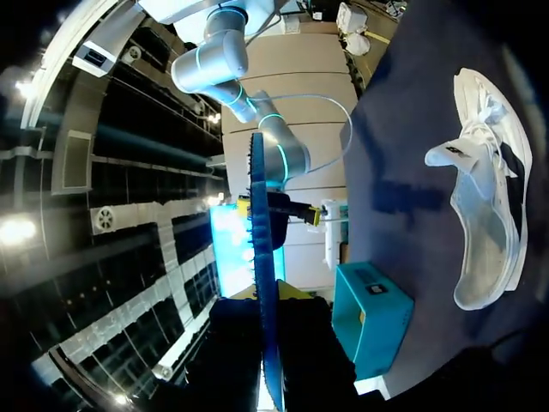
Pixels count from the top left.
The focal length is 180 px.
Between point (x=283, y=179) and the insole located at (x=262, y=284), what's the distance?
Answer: Approximately 0.43 meters.
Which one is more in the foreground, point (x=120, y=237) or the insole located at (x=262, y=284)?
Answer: The insole located at (x=262, y=284).
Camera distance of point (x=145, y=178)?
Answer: Approximately 4.00 meters.
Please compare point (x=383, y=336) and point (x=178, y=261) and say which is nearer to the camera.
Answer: Point (x=383, y=336).
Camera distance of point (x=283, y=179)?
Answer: Approximately 0.49 meters.
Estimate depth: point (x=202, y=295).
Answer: Approximately 5.75 meters.
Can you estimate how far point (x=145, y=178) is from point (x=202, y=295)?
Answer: Approximately 4.43 meters.
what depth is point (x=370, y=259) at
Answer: Approximately 0.62 meters.
